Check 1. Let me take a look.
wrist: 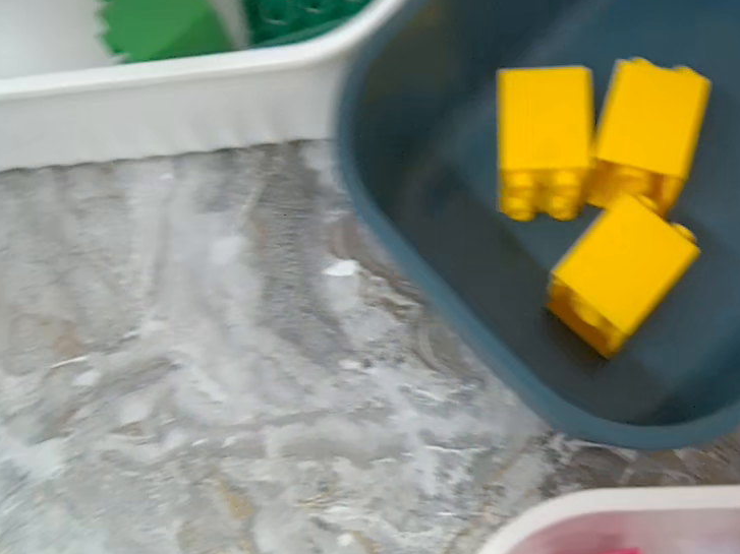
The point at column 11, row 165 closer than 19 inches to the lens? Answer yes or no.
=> Yes.
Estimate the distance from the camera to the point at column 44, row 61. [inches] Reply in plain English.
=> From the viewpoint of this photo, the point at column 44, row 61 is 13.4 inches away.
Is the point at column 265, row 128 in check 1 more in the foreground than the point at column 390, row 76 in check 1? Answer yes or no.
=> No.
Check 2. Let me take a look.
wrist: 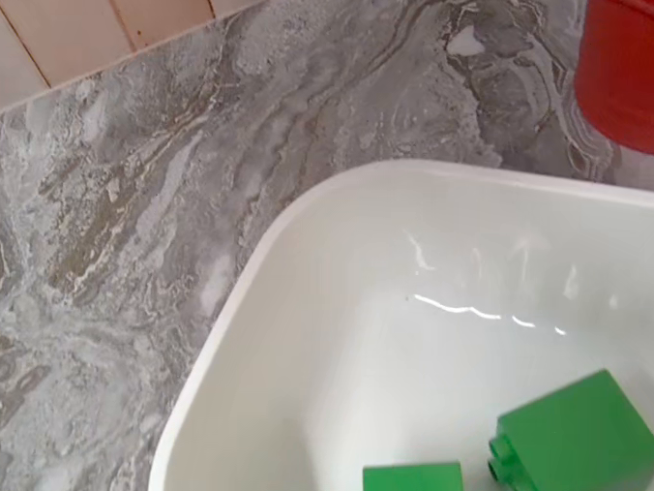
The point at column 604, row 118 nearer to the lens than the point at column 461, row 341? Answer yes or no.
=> No.
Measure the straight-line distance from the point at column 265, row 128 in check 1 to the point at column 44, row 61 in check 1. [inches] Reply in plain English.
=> From the point at column 265, row 128 in check 1 to the point at column 44, row 61 in check 1 it is 4.9 inches.
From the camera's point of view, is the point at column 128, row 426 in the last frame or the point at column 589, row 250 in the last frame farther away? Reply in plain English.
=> For the point at column 589, row 250 in the last frame versus the point at column 128, row 426 in the last frame, the deeper object is the point at column 128, row 426 in the last frame.
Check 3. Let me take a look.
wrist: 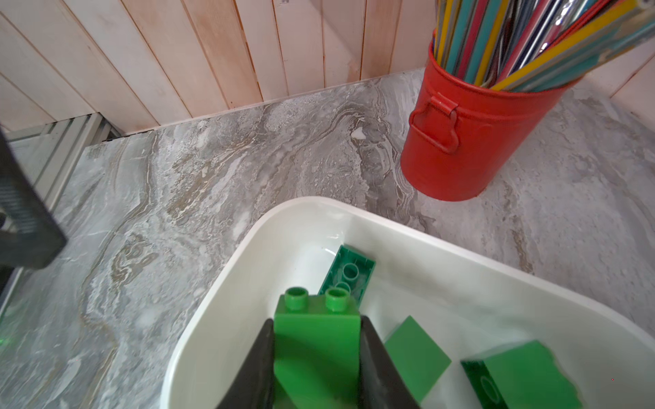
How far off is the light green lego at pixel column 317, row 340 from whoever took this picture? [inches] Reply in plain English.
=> Seen from the camera, the light green lego at pixel column 317, row 340 lies at a depth of 3.3 inches.
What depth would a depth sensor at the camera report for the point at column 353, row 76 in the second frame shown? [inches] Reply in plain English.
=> The point at column 353, row 76 in the second frame shown has a depth from the camera of 14.8 inches.
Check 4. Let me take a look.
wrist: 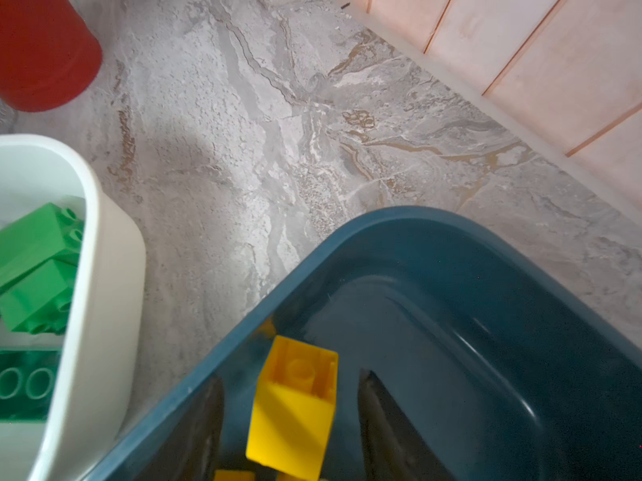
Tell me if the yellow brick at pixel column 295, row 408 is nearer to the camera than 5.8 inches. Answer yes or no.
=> Yes.
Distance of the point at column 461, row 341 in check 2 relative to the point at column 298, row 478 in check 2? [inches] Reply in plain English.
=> The point at column 298, row 478 in check 2 and the point at column 461, row 341 in check 2 sit about 3.3 inches from each other.
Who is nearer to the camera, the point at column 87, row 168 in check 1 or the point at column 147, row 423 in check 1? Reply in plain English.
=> Of the point at column 147, row 423 in check 1 and the point at column 87, row 168 in check 1, the one nearer the lens is the point at column 147, row 423 in check 1.
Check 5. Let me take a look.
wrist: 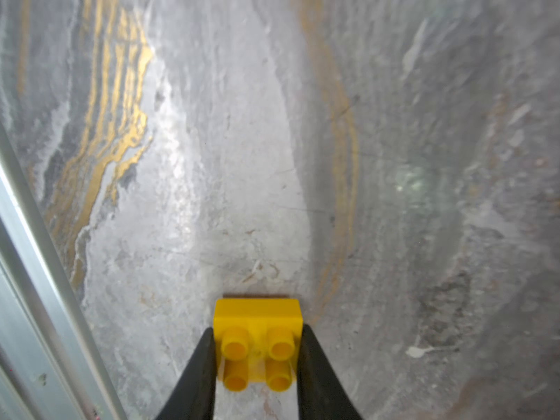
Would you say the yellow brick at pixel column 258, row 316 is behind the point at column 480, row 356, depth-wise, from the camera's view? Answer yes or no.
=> No.
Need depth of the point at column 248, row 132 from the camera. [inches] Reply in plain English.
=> From the look of it, the point at column 248, row 132 is 2.8 inches from the camera.
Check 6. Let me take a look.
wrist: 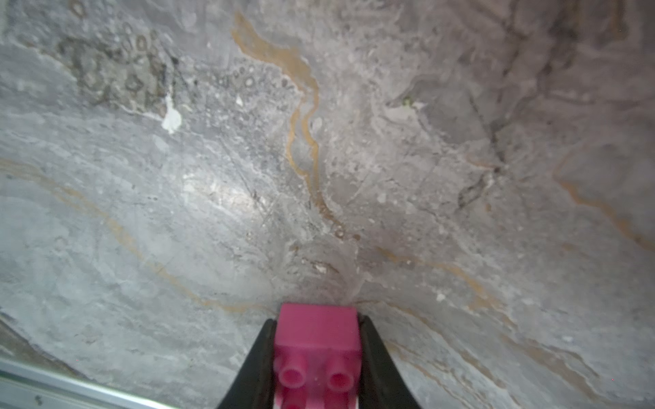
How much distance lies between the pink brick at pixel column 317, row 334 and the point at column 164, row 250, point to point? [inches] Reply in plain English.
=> As the crow flies, the pink brick at pixel column 317, row 334 to the point at column 164, row 250 is 2.7 inches.
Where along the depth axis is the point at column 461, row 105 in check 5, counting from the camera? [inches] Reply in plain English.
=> The point at column 461, row 105 in check 5 lies at roughly 3.0 inches from the camera.
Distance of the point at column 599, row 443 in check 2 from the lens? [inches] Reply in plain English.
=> The point at column 599, row 443 in check 2 is at a depth of 7.8 inches.
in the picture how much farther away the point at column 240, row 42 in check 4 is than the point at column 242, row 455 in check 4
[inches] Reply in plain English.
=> From the camera, the point at column 240, row 42 in check 4 is more distant than the point at column 242, row 455 in check 4 by 3.5 inches.
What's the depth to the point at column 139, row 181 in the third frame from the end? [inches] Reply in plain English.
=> The point at column 139, row 181 in the third frame from the end appears at a camera distance of 7.1 inches.
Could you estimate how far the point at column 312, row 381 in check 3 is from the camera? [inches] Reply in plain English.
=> The distance between the lens and the point at column 312, row 381 in check 3 is 3.3 inches.
